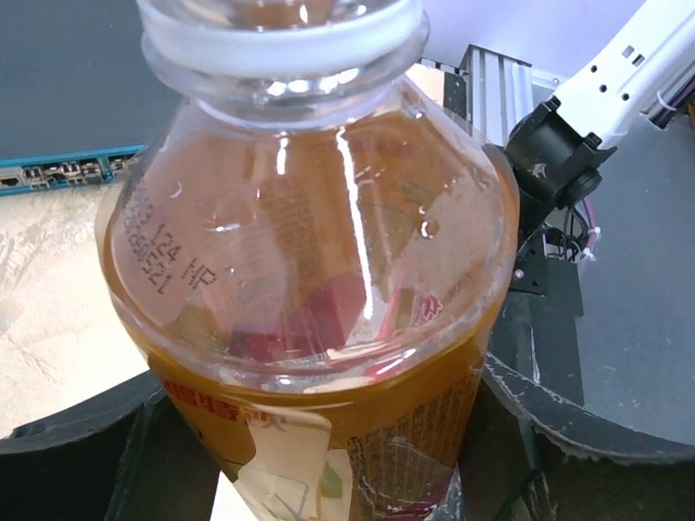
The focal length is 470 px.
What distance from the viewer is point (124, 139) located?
1.417ft

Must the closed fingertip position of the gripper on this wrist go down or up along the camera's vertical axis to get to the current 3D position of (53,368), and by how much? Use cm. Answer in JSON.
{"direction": "down", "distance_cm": 5.8}

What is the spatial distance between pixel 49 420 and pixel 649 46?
0.421 metres

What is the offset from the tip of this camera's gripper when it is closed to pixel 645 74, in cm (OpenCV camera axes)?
(22.8, -16.7, 19.7)

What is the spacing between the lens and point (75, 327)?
38.4cm

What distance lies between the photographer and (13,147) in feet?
1.330

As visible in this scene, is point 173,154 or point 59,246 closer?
point 173,154

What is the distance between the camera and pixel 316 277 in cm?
6.6

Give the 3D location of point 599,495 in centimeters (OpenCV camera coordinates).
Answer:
(2.8, 2.6, 5.1)

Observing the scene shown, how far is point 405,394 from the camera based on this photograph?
0.231 feet

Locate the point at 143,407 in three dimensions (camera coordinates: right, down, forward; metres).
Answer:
(-0.037, 0.027, 0.086)

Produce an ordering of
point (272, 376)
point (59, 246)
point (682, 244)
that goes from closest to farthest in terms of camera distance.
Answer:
point (272, 376) → point (59, 246) → point (682, 244)

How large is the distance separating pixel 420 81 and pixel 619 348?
0.413 m

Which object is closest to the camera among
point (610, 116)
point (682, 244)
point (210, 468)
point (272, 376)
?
point (272, 376)

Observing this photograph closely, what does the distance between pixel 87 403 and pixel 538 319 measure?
450mm

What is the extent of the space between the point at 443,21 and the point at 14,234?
0.588 metres

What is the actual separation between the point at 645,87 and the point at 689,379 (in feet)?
1.022

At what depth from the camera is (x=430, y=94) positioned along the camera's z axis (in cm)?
62.4

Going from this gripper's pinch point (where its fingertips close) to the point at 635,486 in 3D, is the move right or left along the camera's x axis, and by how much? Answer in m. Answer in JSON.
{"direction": "right", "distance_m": 0.030}

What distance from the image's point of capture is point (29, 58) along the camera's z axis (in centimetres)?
45.7

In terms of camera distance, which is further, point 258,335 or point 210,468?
point 210,468

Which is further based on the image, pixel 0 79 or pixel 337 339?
pixel 0 79

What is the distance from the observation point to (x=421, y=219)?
0.070 m

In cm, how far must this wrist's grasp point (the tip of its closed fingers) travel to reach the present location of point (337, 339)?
8.5

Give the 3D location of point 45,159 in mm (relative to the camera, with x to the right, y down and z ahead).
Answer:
(-257, -86, 406)

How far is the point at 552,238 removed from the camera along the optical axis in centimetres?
51.0

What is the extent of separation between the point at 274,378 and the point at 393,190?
0.104 feet
